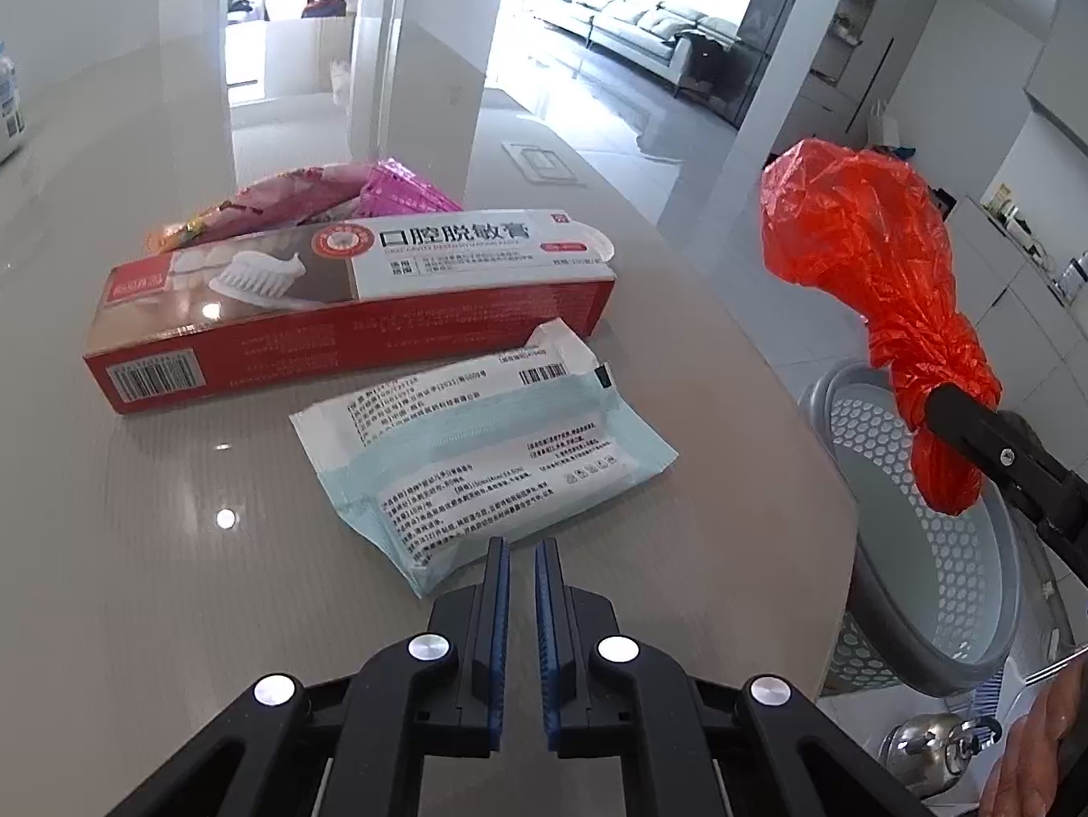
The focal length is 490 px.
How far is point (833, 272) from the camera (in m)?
0.165
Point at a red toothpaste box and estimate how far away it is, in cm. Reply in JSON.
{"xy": [223, 316], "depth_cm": 13.9}
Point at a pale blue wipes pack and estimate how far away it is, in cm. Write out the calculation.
Location: (438, 461)
Opposite edges: (446, 366), (532, 533)
Size in pixels = sqrt((532 - 446)^2 + (533 - 366)^2) = 188 px
True size ≈ 6.0 cm
Distance = focal length * true size / size in pixels = 490 * 6.0 / 188 = 15.6 cm
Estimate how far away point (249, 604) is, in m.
0.126
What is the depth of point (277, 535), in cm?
14.1
